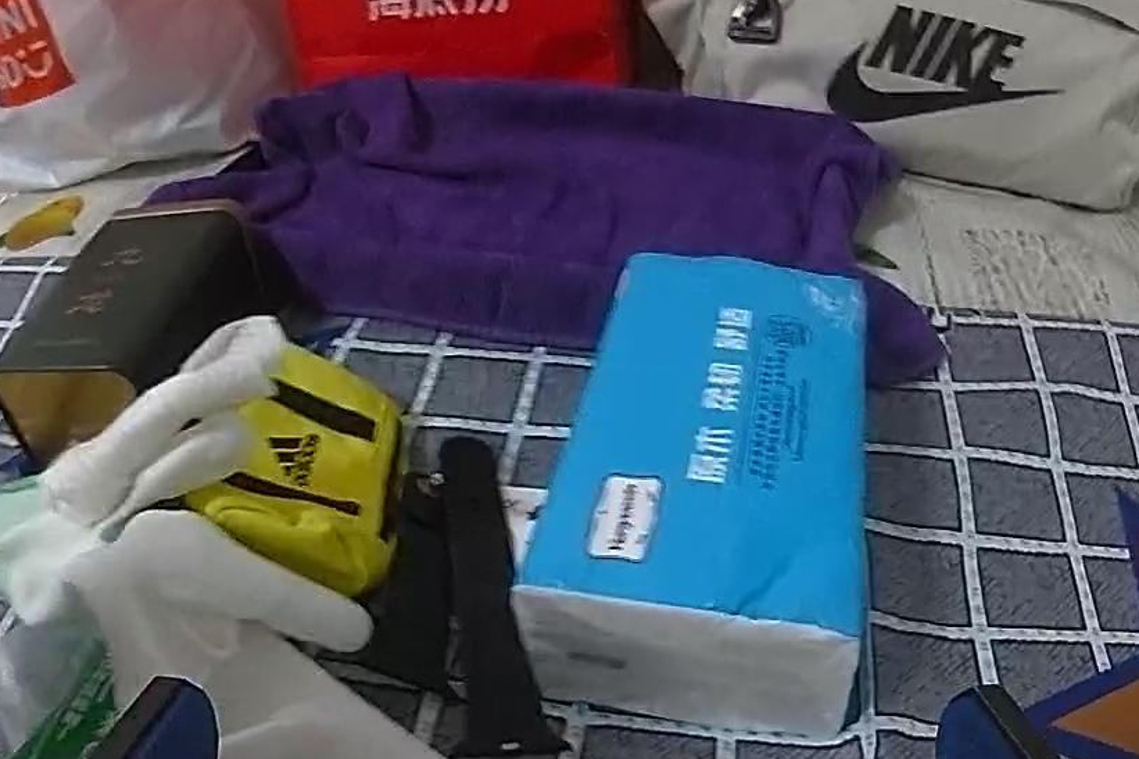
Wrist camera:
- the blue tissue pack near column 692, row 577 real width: 8.4 cm
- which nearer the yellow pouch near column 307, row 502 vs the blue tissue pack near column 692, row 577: the blue tissue pack
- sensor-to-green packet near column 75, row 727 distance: 22.4 cm
